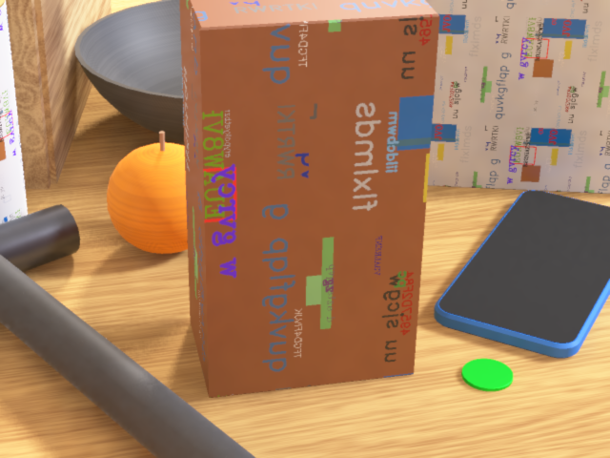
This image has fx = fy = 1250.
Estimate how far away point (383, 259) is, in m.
0.530
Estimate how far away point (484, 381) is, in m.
0.558
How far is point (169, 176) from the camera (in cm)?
62.4
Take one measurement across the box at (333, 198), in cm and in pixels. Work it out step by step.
Physical size: about 10.7 cm
Endpoints: (186, 198), (426, 198)
Size in the image = 426 - 186 = 240 px
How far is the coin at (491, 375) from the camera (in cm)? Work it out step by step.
Physical size: about 2.3 cm
Endpoints: (461, 375), (513, 375)
Size in the image = 513 - 461 = 52 px
Distance from the camera = focal length * physical size / size in the image = 1250 * 2.3 / 52 = 55.3 cm
